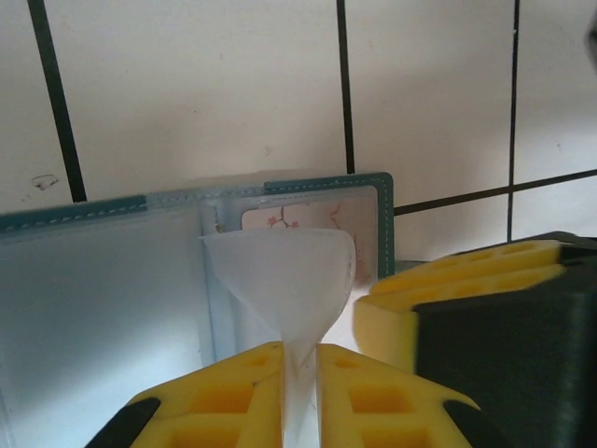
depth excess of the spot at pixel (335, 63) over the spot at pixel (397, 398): 74 millimeters
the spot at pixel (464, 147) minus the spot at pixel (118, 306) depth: 57 millimeters
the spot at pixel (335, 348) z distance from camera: 85 millimeters
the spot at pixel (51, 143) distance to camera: 110 millimeters
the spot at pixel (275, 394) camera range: 66 millimeters
